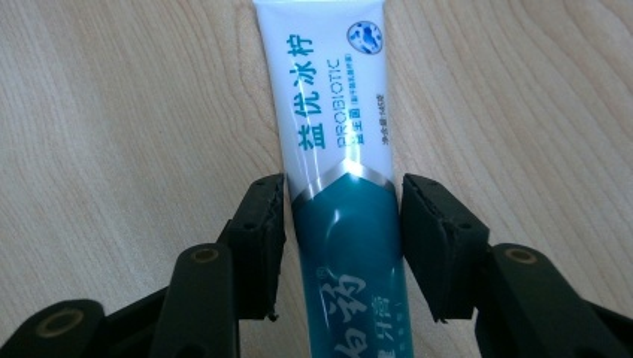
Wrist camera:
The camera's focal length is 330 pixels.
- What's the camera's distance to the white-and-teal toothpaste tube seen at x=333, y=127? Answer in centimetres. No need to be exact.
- It's 10 cm away.
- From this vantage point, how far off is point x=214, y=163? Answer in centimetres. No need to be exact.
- Roughly 12 cm from the viewpoint.
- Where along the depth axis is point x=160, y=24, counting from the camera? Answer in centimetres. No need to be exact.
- I'd say 12 cm.
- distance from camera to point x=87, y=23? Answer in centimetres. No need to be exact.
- It's roughly 12 cm from the lens.
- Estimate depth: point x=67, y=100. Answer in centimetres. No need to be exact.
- Depth: 11 cm.
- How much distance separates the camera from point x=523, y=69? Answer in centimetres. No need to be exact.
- Maybe 12 cm.
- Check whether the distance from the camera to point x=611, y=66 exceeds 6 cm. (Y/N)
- Y
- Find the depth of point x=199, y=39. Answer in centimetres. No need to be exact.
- That's 12 cm.
